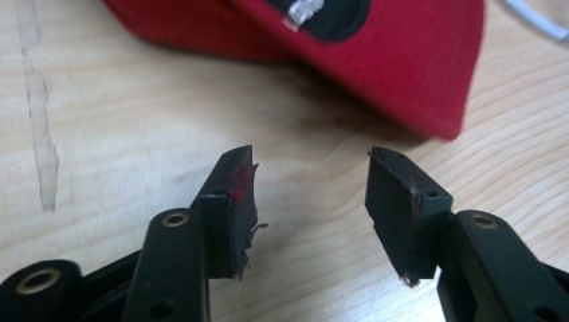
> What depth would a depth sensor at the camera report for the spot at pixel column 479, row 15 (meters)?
Approximately 0.20 m
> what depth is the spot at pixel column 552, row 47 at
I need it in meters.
Approximately 0.19 m
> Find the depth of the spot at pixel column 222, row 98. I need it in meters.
Approximately 0.15 m
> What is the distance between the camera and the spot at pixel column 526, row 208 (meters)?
Approximately 0.14 m
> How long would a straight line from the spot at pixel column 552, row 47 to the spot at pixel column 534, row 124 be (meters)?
Approximately 0.07 m
